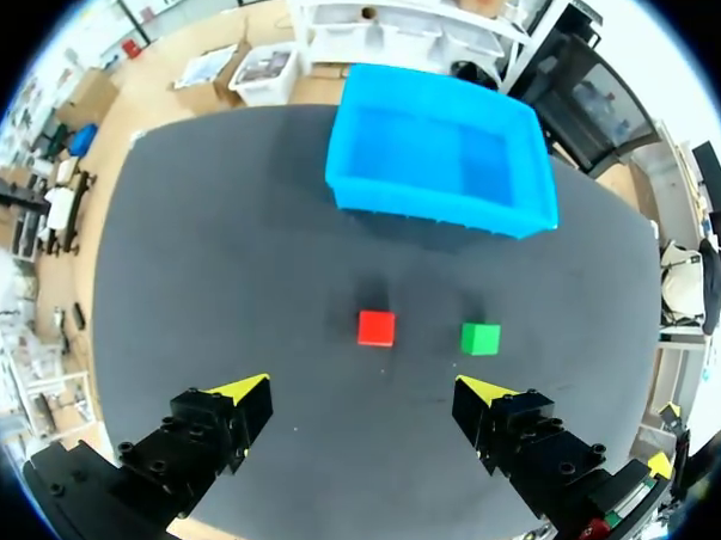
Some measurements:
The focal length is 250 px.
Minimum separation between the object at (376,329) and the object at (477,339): 0.078 meters
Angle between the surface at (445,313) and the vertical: 90°
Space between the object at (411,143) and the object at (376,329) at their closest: 0.095 meters
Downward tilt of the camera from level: 82°
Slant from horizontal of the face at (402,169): 0°
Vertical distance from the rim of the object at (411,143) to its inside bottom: 0.069 meters
